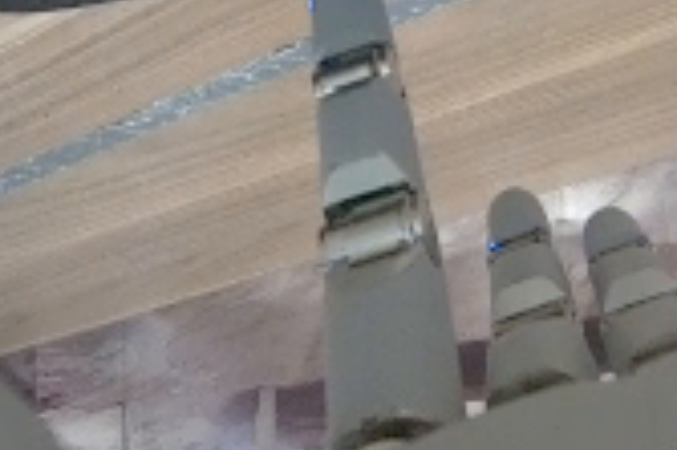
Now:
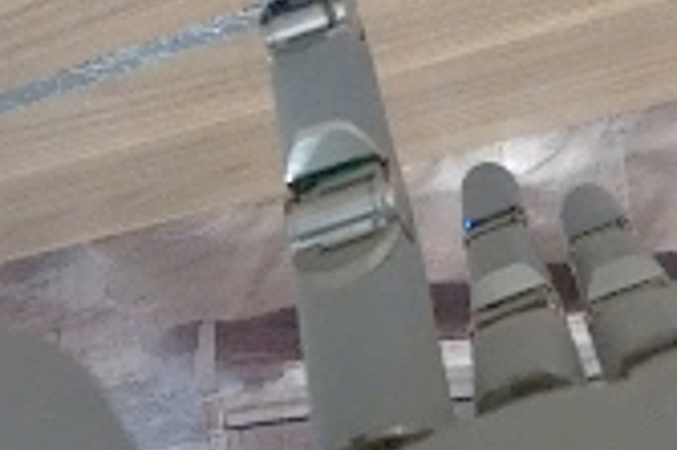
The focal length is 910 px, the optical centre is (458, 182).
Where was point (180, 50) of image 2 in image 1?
[216, 100]
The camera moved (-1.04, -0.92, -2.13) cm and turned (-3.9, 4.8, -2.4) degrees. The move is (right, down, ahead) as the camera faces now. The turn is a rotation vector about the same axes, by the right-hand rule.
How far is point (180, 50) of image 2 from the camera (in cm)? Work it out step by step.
Match in image 1: (216, 100)
Lens distortion: small, but non-square pixels can throw off triangulation
Estimated depth ≈ 36.4 cm
